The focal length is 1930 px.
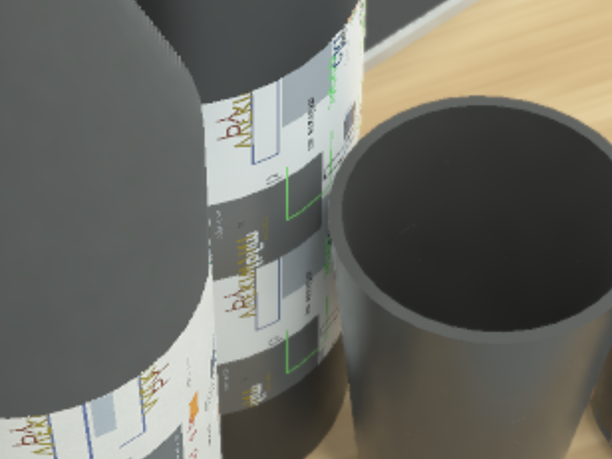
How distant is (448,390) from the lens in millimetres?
427

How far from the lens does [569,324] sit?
410 millimetres

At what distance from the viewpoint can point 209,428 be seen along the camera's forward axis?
1.323 feet

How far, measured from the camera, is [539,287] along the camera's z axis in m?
0.48

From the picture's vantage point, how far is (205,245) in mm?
363

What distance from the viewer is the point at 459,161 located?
462 millimetres
